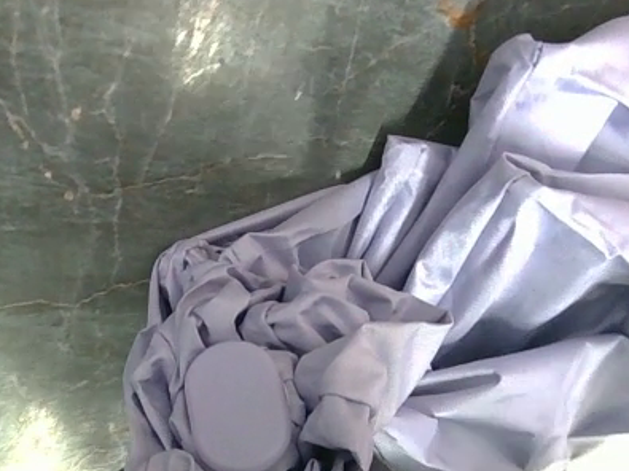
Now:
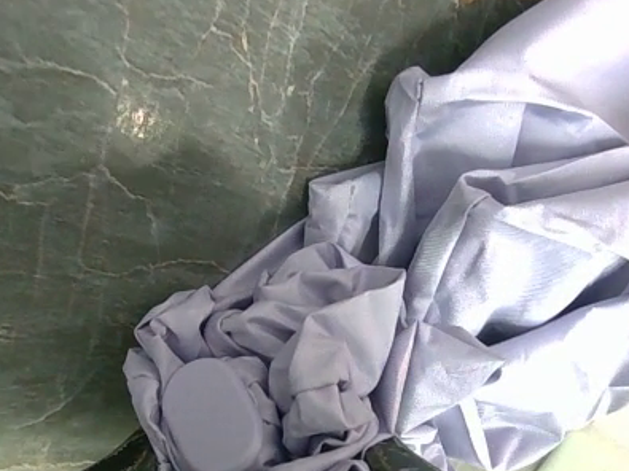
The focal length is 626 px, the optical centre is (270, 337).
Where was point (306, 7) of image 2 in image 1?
[60, 18]
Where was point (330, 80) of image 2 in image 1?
[134, 89]
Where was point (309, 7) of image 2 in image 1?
[65, 18]
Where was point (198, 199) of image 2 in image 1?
out of view
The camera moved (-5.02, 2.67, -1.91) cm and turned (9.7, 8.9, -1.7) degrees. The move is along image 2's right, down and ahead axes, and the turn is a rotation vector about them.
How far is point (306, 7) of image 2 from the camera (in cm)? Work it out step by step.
Match in image 1: (60, 18)
Lens distortion: small
With the camera's turn undone = (60, 18) rotated by (-9.7, -8.9, 1.7) degrees = (-27, 119)
Shift in x = -27 - 306 = -333 px
Pixels from centre = -27 - 270 = -297 px
Depth = (focal length × move right - pixels from centre × move ahead) / shift = (626 × (-5.02) - (-297) × (-1.91)) / (-333) = (-3142.52 - 567.27) / (-333) = -3709.79 / (-333) = 11.1 cm
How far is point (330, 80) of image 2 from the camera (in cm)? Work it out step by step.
Match in image 1: (134, 89)
Lens distortion: small
With the camera's turn undone = (134, 89) rotated by (-9.7, -8.9, 1.7) degrees = (44, 192)
Shift in x = 44 - 330 = -286 px
Pixels from centre = 44 - 270 = -226 px
Depth = (focal length × move right - pixels from centre × move ahead) / shift = (626 × (-5.02) - (-226) × (-1.91)) / (-286) = (-3142.52 - 431.66) / (-286) = -3574.18 / (-286) = 12.5 cm
